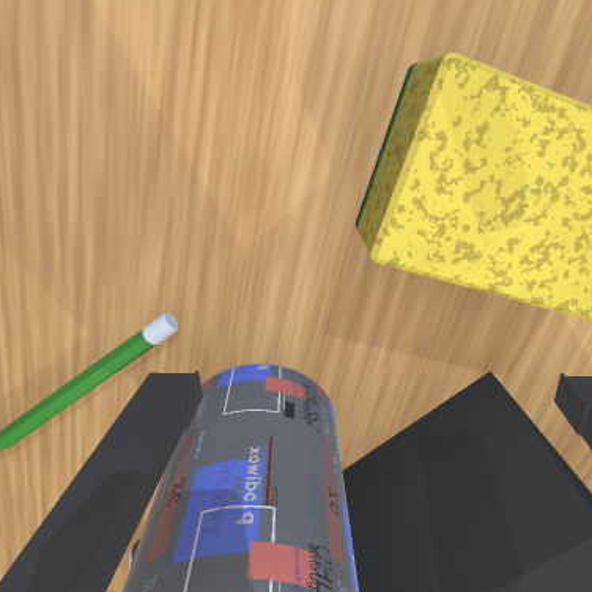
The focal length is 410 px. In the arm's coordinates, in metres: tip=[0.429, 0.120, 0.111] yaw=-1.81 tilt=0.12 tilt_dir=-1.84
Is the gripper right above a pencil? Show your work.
Pencil: pixel (82, 384)
Going straight down, the gripper lands at: (350, 297)
Error right in the picture ≈ -0.119 m
Error up in the picture ≈ -0.032 m
Picture right, in the arm's axes = (cos(yaw), sin(yaw)) = (cos(-1.81), sin(-1.81)) = (-0.237, -0.972)
Picture up, in the arm's axes = (-sin(yaw), cos(yaw)) = (0.972, -0.237)
Move = error right · picture right + error up · picture up = -0.119 · (-0.237, -0.972) + (-0.032) · (0.972, -0.237) = (-0.003, 0.123) m
Target = tip + move = (0.429, 0.120) + (-0.003, 0.123) = (0.426, 0.243) m
Length of the move = √((-0.003)² + 0.123²) = 0.123 m
Lined up (within 0.02 m)? 0.123 ≥ 0.02, so no
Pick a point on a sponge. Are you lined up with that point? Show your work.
Sponge: pixel (523, 191)
Going straight down, the gripper lands at: (350, 297)
Error right in the picture ≈ 0.049 m
Error up in the picture ≈ 0.053 m
Picture right, in the arm's axes = (cos(yaw), sin(yaw)) = (cos(-1.81), sin(-1.81)) = (-0.237, -0.972)
Picture up, in the arm's axes = (-sin(yaw), cos(yaw)) = (0.972, -0.237)
Move = error right · picture right + error up · picture up = 0.049 · (-0.237, -0.972) + 0.053 · (0.972, -0.237) = (0.040, -0.060) m
Target = tip + move = (0.429, 0.120) + (0.040, -0.060) = (0.469, 0.060) m
Length of the move = √(0.040² + (-0.060)²) = 0.072 m
Lined up (within 0.02 m)? 0.072 ≥ 0.02, so no
